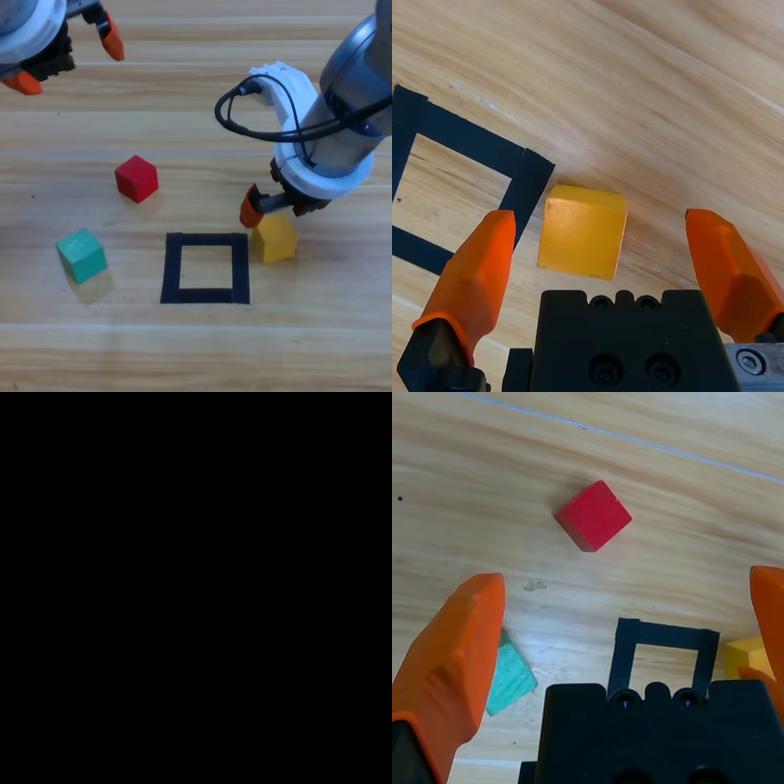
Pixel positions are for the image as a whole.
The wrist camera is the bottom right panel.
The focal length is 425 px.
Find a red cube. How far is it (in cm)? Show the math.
Position in the image: (594, 514)
Endpoints: (575, 495), (611, 540)
Size in pixels = sqrt((611 - 575)^2 + (540 - 495)^2) = 58 px
Physical size: about 4.3 cm
Depth = focal length * physical size / size in pixels = 425 * 4.3 / 58 = 31.5 cm
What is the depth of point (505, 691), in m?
0.303
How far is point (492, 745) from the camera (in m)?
0.341
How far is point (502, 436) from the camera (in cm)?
33.6
